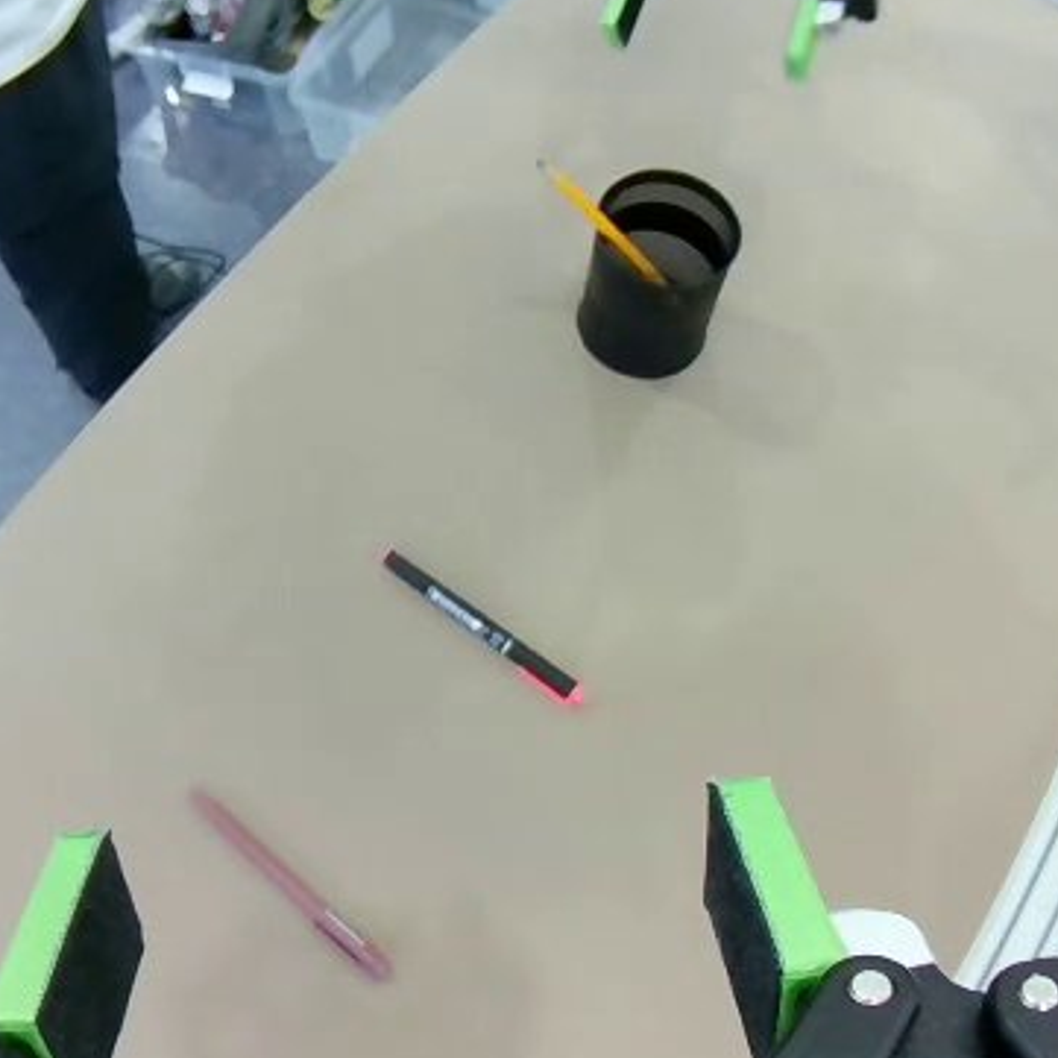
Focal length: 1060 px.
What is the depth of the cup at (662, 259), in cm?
63.8
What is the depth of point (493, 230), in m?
0.685
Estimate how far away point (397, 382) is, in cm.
64.5
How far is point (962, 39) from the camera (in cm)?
75.1
